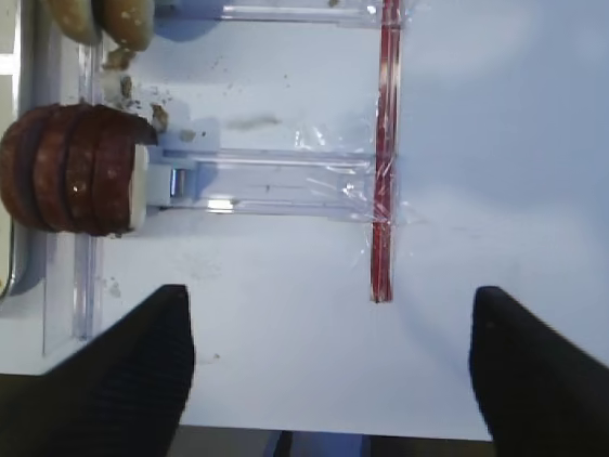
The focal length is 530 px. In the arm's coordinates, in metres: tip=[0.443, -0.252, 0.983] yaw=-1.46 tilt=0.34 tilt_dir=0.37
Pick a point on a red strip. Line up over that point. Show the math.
Red strip: pixel (387, 155)
Going straight down, the gripper lands at: (357, 224)
Offset right in the picture ~ 0.016 m
Offset up in the picture ~ 0.038 m
Picture right, in the arm's axes = (cos(yaw), sin(yaw)) = (cos(-1.46), sin(-1.46)) = (0.111, -0.994)
Picture up, in the arm's axes = (-sin(yaw), cos(yaw)) = (0.994, 0.111)
Move = offset right * picture right + offset up * picture up = 0.016 * (0.111, -0.994) + 0.038 * (0.994, 0.111) = (0.040, -0.012) m
Goal = tip + move = (0.443, -0.252) + (0.040, -0.012) = (0.483, -0.264) m
Length of the move = sqrt(0.040**2 + (-0.012)**2) = 0.042 m
Lined up to begin with (within 0.02 m)? 0.042 >= 0.02, so no
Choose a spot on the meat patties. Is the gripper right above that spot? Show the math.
Meat patties: pixel (74, 168)
Going straight down, the gripper lands at: (357, 224)
Offset right in the picture ~ -0.124 m
Offset up in the picture ~ 0.031 m
Picture right, in the arm's axes = (cos(yaw), sin(yaw)) = (cos(-1.46), sin(-1.46)) = (0.111, -0.994)
Picture up, in the arm's axes = (-sin(yaw), cos(yaw)) = (0.994, 0.111)
Move = offset right * picture right + offset up * picture up = -0.124 * (0.111, -0.994) + 0.031 * (0.994, 0.111) = (0.017, 0.127) m
Goal = tip + move = (0.443, -0.252) + (0.017, 0.127) = (0.460, -0.125) m
Length of the move = sqrt(0.017**2 + 0.127**2) = 0.128 m
Lined up (within 0.02 m)? 0.128 >= 0.02, so no
